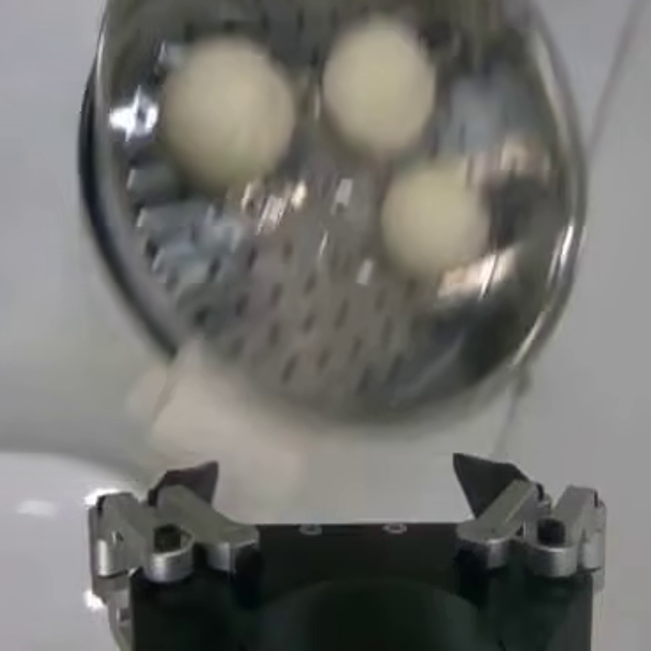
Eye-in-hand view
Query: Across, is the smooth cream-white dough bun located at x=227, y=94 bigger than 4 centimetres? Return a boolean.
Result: True
